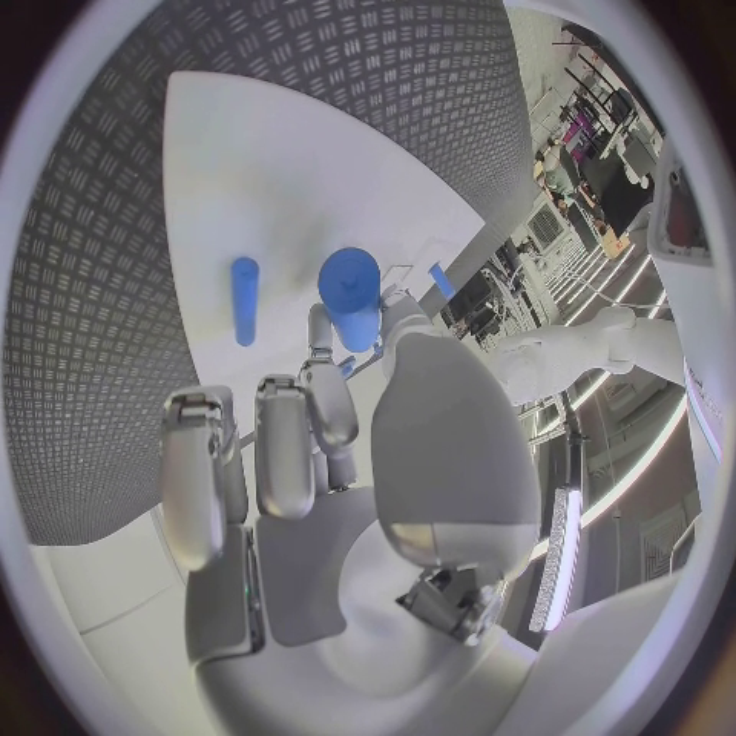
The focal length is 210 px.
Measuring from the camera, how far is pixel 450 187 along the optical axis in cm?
15.2

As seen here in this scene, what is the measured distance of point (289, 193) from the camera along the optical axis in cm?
8.4

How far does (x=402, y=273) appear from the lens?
0.792 ft

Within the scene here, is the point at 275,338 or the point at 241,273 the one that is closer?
the point at 241,273

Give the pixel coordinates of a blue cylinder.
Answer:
(350, 298)

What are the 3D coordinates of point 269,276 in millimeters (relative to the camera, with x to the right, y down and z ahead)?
(-58, -45, 118)

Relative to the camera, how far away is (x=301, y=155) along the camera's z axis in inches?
2.80

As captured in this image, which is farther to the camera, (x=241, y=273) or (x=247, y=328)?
(x=247, y=328)

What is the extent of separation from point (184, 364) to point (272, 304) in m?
0.075

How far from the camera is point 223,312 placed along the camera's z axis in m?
0.112

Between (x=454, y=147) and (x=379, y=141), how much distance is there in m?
0.076

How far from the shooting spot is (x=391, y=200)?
13.0cm

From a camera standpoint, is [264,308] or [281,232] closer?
[281,232]

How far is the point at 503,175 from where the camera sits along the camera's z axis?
184mm

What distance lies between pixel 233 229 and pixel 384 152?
8.7 cm

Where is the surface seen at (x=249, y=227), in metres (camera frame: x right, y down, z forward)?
(-0.055, -0.054, 0.084)

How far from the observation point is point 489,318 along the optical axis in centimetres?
160.0

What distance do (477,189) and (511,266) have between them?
0.610 metres
